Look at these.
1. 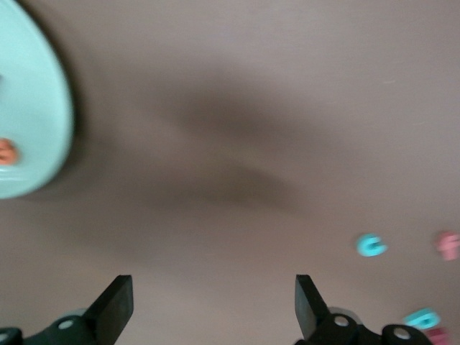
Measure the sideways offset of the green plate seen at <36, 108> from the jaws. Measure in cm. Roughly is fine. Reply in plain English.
Close to 16 centimetres left.
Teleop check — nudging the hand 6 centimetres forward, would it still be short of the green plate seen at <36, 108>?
yes
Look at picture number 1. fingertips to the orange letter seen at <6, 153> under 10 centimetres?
no
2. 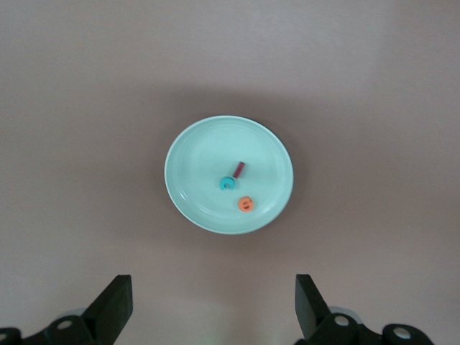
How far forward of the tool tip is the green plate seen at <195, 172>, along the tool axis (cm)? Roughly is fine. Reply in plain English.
Looks like 28 centimetres.
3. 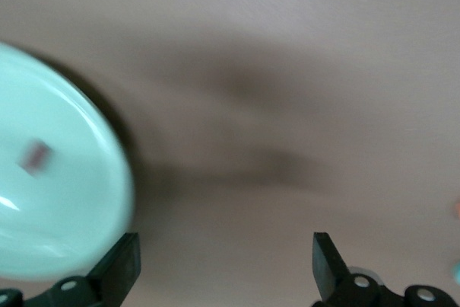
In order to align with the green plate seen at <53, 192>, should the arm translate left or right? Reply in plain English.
Left, judging by the image.
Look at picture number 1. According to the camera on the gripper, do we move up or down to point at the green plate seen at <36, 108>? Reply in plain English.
Shift up.
